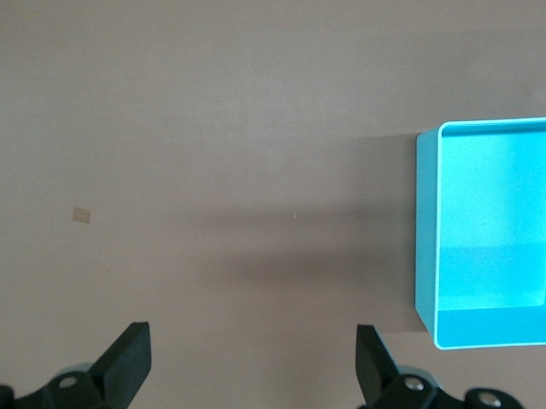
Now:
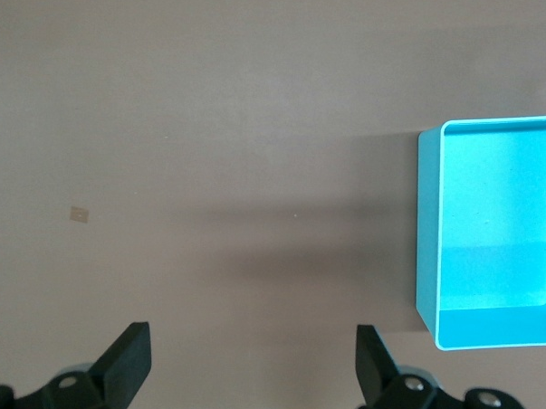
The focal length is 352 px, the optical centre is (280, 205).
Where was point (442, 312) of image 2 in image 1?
[440, 312]
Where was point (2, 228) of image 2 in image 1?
[4, 229]
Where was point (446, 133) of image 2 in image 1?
[444, 134]
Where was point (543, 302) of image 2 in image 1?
[541, 302]
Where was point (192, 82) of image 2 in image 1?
[193, 85]
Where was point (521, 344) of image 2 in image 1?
[519, 343]
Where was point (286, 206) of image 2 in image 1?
[286, 207]
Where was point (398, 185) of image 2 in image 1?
[397, 186]
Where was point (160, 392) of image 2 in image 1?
[161, 392]
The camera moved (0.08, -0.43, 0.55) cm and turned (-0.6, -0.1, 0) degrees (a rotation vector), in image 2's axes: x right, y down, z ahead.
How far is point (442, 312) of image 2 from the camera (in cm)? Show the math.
Match in image 1: (440, 312)
Lens distortion: small
Without the rotation = (440, 312) rotated by (0.6, 0.1, 0) degrees = (440, 308)
Shift in y = 308 − 312 = -4 px, too small to triangulate
Depth by eye ≈ 58.6 cm
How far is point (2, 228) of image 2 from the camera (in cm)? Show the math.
Match in image 1: (4, 229)
Lens distortion: small
Without the rotation = (4, 229) rotated by (0.6, 0.1, 0) degrees = (5, 225)
Shift in x = 5 − 2 = 3 px, too small to triangulate
Depth by eye ≈ 57.6 cm
